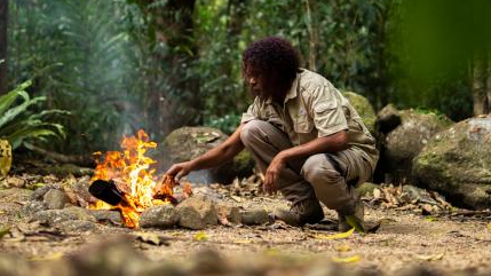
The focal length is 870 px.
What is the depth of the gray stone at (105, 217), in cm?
404.7
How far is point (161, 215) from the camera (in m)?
3.926
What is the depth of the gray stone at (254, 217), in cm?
429.7
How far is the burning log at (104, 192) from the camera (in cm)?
421.9
